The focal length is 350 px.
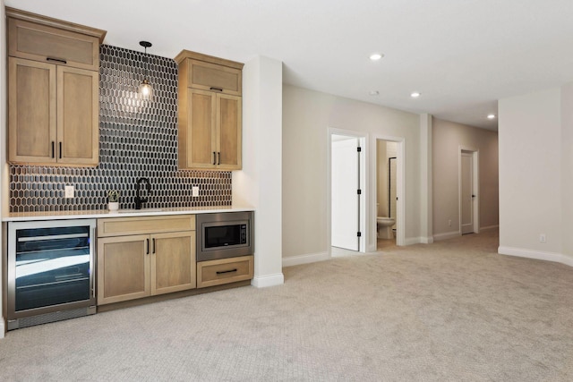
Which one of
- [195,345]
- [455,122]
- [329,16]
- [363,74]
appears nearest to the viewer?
[195,345]

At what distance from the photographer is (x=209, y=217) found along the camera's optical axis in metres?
3.69

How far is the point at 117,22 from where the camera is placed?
316 cm

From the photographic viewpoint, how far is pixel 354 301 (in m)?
3.44

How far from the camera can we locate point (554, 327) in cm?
281

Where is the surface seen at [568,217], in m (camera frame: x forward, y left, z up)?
(5.05, -4.07, -0.39)

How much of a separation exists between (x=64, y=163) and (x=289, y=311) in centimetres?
245

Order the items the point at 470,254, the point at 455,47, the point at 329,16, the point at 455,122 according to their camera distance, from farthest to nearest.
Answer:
the point at 455,122
the point at 470,254
the point at 455,47
the point at 329,16

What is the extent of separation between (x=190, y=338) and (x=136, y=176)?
6.50ft

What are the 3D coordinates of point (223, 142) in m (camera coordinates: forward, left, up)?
(4.08, 0.73, 0.56)

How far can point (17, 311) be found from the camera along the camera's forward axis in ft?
8.98

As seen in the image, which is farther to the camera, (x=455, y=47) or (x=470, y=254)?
(x=470, y=254)

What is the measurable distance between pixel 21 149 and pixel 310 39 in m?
2.81

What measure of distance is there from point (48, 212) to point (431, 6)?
3847 mm

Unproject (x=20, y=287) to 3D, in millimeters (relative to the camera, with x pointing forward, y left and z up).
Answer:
(2754, 2094, -760)

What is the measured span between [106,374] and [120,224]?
55.6 inches

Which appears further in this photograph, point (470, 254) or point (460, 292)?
point (470, 254)

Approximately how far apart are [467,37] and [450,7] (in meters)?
0.71

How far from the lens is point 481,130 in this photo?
850cm

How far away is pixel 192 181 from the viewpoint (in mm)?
4219

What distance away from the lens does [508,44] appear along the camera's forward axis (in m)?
3.62

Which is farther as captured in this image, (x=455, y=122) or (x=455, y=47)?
(x=455, y=122)

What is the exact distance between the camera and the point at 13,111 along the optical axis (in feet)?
9.67
